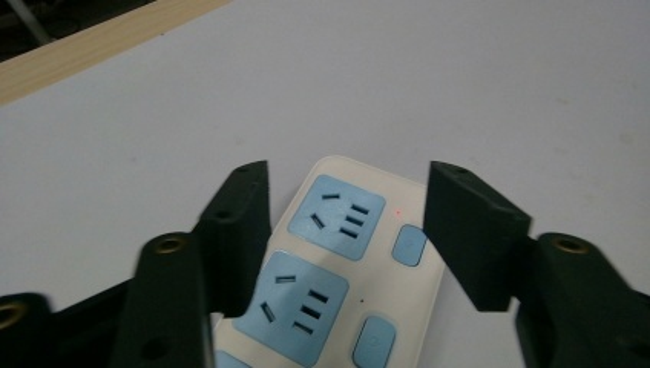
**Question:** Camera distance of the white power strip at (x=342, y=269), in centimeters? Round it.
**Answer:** 13 cm

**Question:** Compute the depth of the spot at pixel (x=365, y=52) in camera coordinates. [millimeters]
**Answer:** 252 mm

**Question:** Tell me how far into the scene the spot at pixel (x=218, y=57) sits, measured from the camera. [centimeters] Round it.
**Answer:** 26 cm

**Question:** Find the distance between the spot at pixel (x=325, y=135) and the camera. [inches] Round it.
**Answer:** 8 in

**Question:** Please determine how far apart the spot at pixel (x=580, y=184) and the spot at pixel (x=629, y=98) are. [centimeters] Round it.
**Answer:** 9 cm

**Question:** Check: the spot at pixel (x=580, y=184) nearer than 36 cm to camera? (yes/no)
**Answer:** yes

